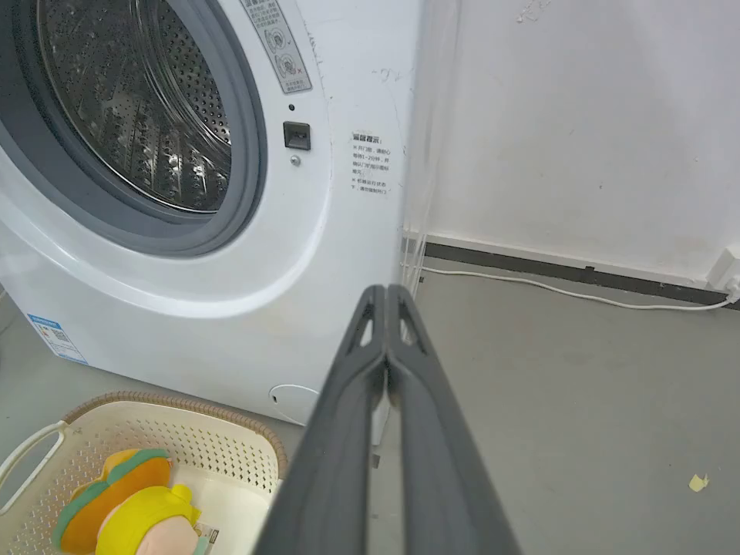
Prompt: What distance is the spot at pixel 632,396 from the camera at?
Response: 0.689 m

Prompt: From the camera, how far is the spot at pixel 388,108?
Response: 0.268 m

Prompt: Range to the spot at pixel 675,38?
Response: 0.605 m

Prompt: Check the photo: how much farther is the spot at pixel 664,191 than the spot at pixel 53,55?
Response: 0.321 m

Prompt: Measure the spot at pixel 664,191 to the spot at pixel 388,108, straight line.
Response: 0.767 m

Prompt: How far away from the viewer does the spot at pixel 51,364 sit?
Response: 0.708 m

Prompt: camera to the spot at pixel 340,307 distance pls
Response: 0.406 m

